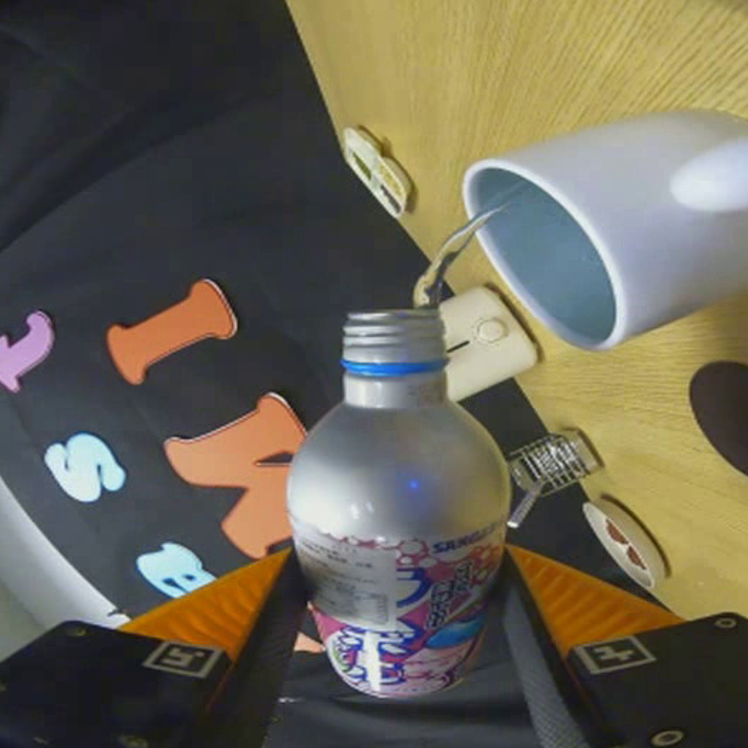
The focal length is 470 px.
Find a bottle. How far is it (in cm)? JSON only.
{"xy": [396, 482], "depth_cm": 10.4}
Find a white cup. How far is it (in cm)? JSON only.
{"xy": [667, 208], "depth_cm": 8.1}
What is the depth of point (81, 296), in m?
0.78
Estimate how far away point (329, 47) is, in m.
0.35
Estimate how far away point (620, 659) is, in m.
0.07
